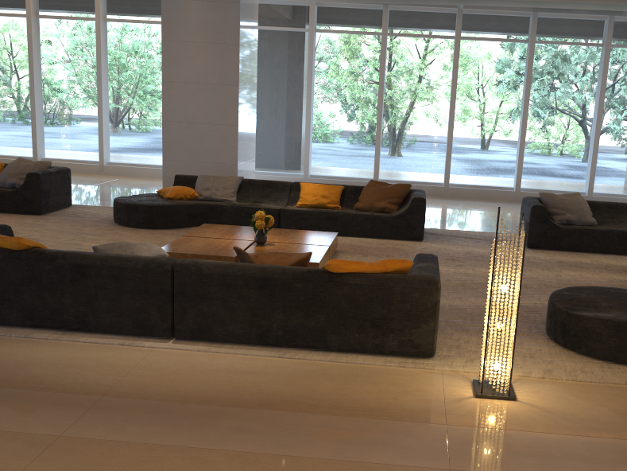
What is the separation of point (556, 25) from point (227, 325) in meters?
10.5

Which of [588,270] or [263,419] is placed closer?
[263,419]

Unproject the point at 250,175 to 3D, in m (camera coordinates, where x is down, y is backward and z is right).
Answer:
(-1.05, -12.54, -1.09)

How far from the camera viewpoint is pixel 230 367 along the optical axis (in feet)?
15.3

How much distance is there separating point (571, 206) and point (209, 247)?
4.89 m

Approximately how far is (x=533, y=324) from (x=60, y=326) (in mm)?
3693

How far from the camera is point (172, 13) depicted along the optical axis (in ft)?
37.1

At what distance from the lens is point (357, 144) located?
45.6 ft

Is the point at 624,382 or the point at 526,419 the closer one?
the point at 526,419

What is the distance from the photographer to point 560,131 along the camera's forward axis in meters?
13.3

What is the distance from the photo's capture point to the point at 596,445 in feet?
12.2

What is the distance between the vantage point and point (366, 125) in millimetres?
13802

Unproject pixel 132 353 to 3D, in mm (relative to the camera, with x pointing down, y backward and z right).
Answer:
(804, -4882, -1227)

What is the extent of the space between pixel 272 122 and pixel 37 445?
1097 centimetres

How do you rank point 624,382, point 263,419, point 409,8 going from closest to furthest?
point 263,419, point 624,382, point 409,8

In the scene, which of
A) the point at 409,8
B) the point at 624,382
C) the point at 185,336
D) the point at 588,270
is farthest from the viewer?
the point at 409,8

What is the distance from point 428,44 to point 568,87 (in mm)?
2774

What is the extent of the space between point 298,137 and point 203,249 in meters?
7.28

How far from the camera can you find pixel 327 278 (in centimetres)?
487

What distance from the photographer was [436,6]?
512 inches

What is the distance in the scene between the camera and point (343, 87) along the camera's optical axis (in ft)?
45.1

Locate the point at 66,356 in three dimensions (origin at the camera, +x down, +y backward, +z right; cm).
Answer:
(80, -481, -164)
